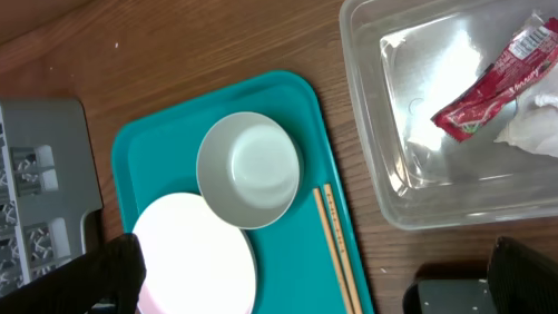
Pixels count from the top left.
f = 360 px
Looking down the gripper's axis, the fingertips are behind the white bowl at <246, 162> by 29 cm.
To line the gripper up with the white bowl at <246, 162>, it needs to move 8 cm to the left.
